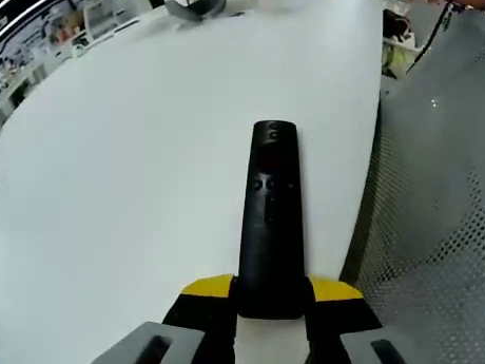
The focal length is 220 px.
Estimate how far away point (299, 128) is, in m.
0.20
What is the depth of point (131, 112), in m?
0.24
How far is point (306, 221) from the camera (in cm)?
14.8
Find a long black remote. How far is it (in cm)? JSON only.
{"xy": [270, 284], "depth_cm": 10.2}
